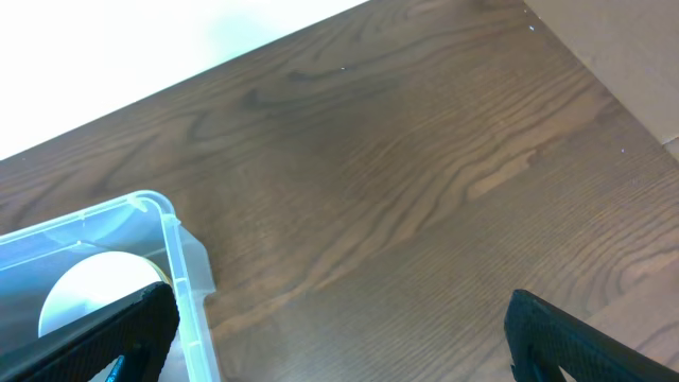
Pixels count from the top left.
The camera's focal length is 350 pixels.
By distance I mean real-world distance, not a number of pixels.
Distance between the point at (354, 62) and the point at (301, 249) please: 28.4 cm
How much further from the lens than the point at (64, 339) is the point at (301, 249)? 35.7 cm
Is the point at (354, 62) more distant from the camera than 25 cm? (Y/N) Y
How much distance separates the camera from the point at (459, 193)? 44.1 cm
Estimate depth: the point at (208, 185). 44.6 cm
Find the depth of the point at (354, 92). 49.0 cm
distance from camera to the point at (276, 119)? 47.6 cm
